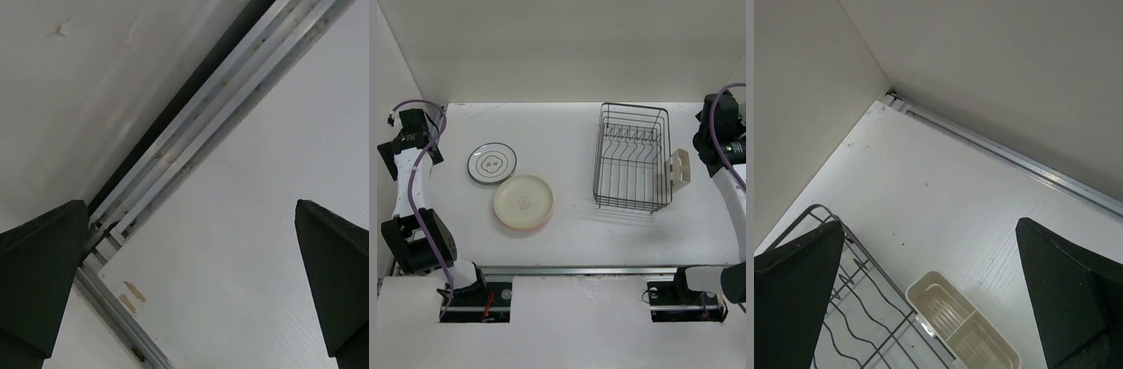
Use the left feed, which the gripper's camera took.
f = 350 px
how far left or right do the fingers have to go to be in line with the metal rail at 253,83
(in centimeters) right by 5.4
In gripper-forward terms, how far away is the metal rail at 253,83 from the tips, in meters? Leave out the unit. 0.187
